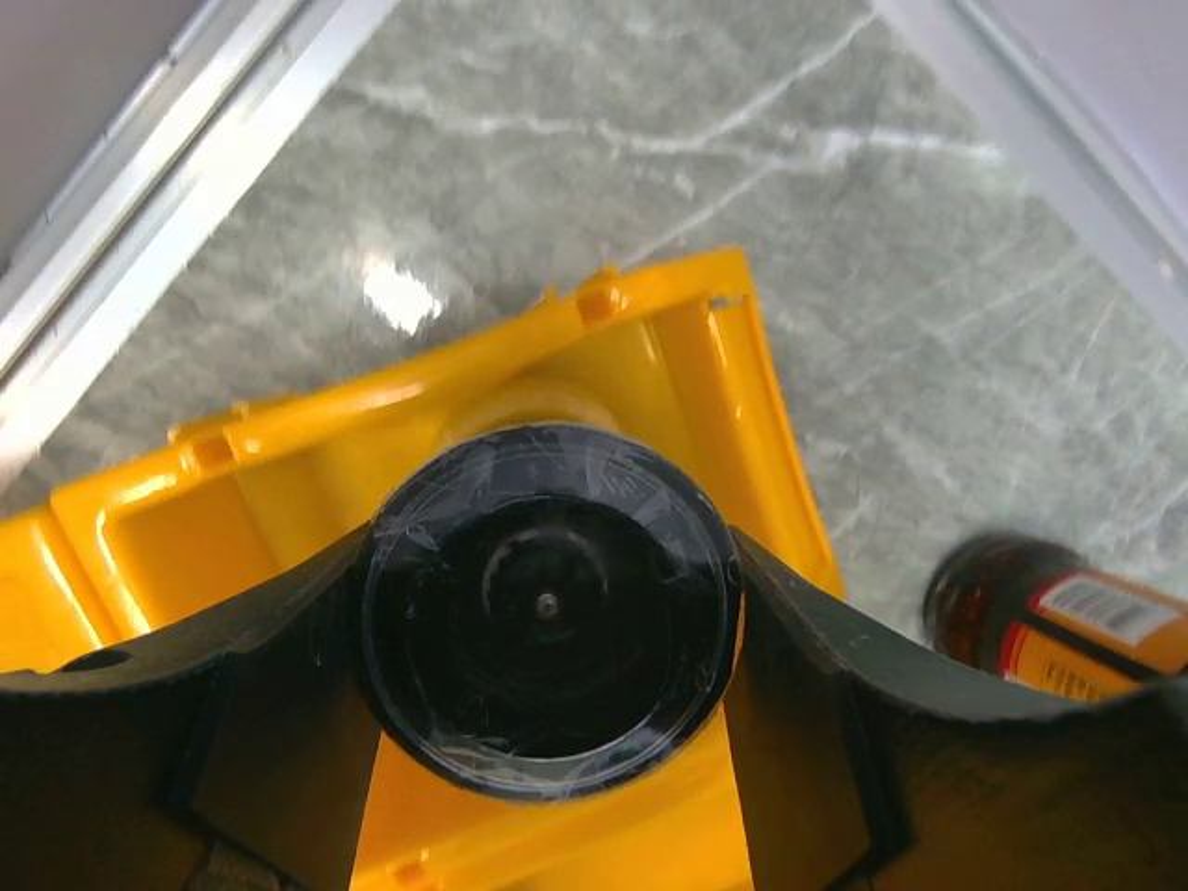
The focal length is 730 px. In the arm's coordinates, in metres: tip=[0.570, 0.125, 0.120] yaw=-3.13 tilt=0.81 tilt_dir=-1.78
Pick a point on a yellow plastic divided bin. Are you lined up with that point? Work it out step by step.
Yellow plastic divided bin: at (650, 353)
Where the gripper would land if it went straight down: (513, 475)
Offset right in the picture ≈ 0.045 m
Offset up in the picture ≈ 0.040 m
Picture right, in the arm's axes = (cos(yaw), sin(yaw)) = (cos(-3.13), sin(-3.13)) = (-1.000, -0.012)
Picture up, in the arm's axes = (-sin(yaw), cos(yaw)) = (0.012, -1.000)
Move = offset right × picture right + offset up × picture up = 0.045 × (-1.000, -0.012) + 0.040 × (0.012, -1.000) = (-0.045, -0.041) m
New position = tip + move = (0.570, 0.125) + (-0.045, -0.041) = (0.525, 0.084) m
Distance to move = √((-0.045)² + (-0.041)²) = 0.061 m
Lined up (within 0.02 m)? 0.061 ≥ 0.02, so no
